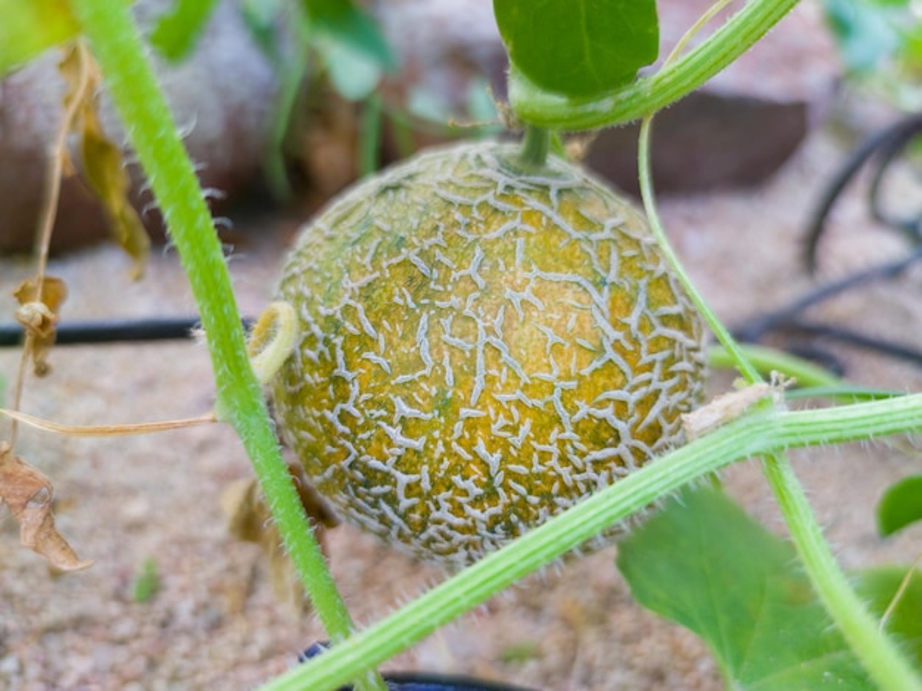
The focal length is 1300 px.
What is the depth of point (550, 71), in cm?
38.7
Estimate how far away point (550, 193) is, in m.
0.42
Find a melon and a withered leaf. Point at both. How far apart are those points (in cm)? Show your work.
Melon: pixel (480, 348), depth ≈ 39.7 cm
Withered leaf: pixel (103, 156), depth ≈ 46.3 cm
Difference across the image ≈ 14.9 cm
Depth difference = 46.3 - 39.7 = 6.6 cm
Straight-line distance = sqrt(difference across the image^2 + depth difference^2) = sqrt(14.9^2 + 6.6^2) = 16.3 cm
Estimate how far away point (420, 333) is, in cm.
40.2
